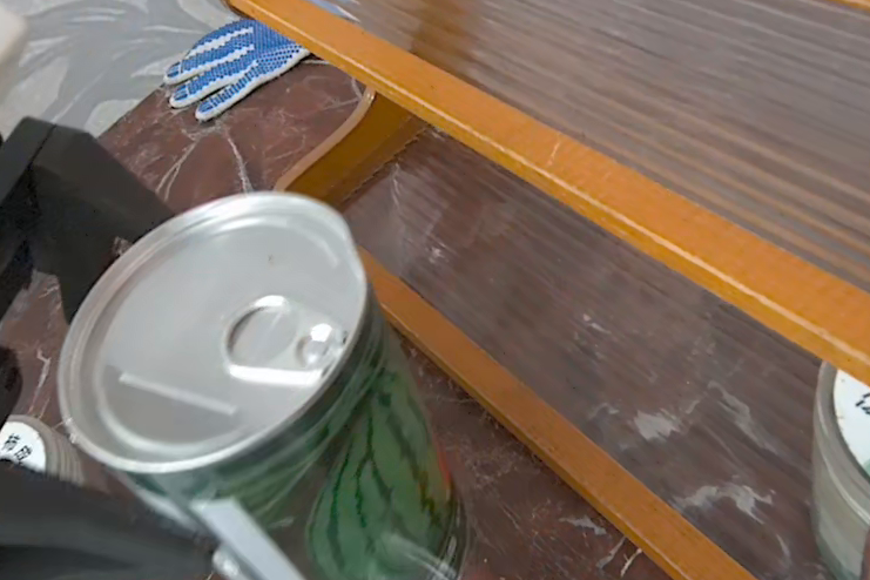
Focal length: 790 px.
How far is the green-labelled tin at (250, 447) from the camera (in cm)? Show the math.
Real size ≈ 6.5 cm
Edge pixels: (143, 494), (411, 379)
Size in pixels = √((411 − 143)² + (494 − 379)²) = 292 px
Depth = focal length × real size / size in pixels = 790 × 6.5 / 292 = 17.6 cm
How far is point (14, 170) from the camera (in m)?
0.220
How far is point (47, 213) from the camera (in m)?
0.235
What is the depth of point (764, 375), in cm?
37.8
